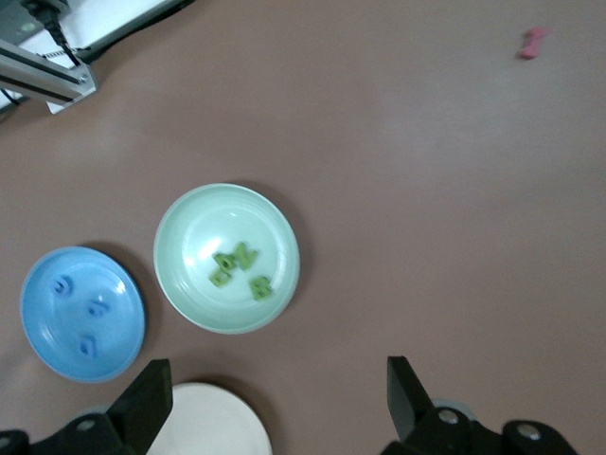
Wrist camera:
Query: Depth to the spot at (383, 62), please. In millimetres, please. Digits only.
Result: 454
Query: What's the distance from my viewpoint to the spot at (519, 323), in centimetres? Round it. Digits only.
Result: 46
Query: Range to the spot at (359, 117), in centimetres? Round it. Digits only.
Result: 47
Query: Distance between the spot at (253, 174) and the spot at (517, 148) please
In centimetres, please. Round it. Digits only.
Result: 33
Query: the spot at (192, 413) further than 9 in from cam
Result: yes
